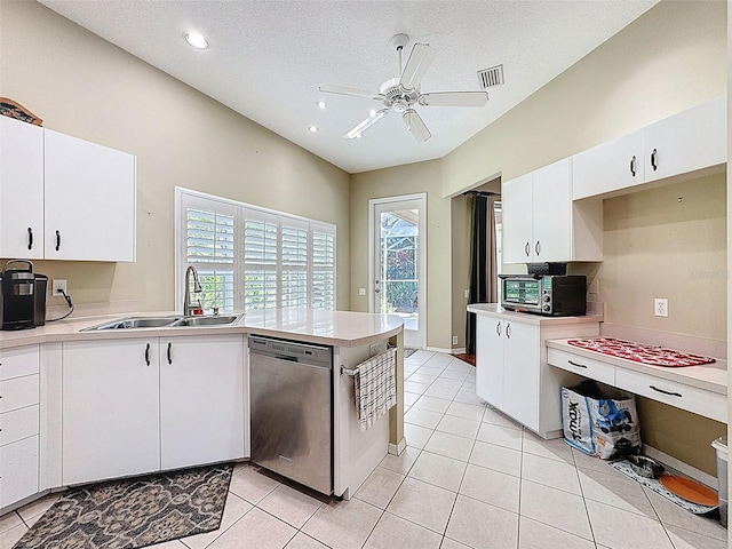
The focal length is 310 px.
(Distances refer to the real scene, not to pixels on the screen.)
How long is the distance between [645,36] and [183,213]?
382cm

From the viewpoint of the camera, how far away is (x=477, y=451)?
7.34 feet

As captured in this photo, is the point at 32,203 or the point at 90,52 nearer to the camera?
the point at 32,203

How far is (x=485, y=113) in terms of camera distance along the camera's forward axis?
3.47 m

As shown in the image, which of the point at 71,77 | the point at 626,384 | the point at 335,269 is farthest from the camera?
the point at 335,269

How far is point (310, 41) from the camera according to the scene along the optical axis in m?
2.38

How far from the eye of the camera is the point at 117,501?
1.70 meters

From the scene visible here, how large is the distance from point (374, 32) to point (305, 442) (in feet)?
9.16

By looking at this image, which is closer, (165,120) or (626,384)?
(626,384)

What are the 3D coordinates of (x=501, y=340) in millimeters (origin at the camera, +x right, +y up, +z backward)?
(1178, -572, -2717)

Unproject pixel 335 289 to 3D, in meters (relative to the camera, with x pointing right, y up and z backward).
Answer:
(-0.50, -0.26, -5.20)

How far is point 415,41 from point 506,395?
9.57 ft

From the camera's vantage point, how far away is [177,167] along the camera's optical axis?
2865mm

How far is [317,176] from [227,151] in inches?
64.0

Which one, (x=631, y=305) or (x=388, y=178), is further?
(x=388, y=178)

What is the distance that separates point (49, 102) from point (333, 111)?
2.29 m

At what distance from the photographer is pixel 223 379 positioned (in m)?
1.96

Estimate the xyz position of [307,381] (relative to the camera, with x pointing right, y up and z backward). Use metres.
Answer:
(-0.32, -0.59, -1.72)

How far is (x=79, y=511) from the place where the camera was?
1624 mm

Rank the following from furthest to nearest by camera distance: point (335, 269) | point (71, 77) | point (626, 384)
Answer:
point (335, 269)
point (71, 77)
point (626, 384)

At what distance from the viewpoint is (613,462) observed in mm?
2057

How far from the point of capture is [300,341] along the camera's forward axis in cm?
176

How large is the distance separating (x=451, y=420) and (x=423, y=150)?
11.8 ft
